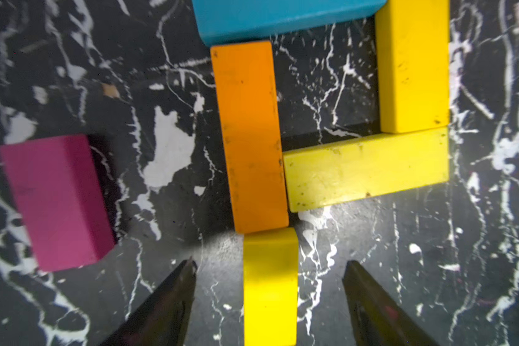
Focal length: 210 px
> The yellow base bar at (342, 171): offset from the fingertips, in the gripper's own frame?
In the gripper's frame, the offset from the fingertips to the yellow base bar at (342, 171) is 3.6 cm to the right, 3.2 cm up and 3.0 cm forward.
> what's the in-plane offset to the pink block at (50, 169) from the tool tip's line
Needs 10.3 cm to the left and 3.8 cm up to point at the pink block at (50, 169).
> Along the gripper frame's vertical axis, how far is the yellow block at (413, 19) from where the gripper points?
The up/down move of the end effector in its own frame that lines it up with the yellow block at (413, 19) is 9.7 cm up.
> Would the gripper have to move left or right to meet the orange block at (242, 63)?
Looks like left.
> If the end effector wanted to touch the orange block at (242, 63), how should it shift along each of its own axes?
The fingertips will meet the orange block at (242, 63) after a gripper-frame move of 1.4 cm to the left, 7.9 cm up and 4.3 cm forward.
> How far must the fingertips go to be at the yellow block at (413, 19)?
Close to 12.9 cm.
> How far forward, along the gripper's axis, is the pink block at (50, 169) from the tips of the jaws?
Estimated 2.1 cm.
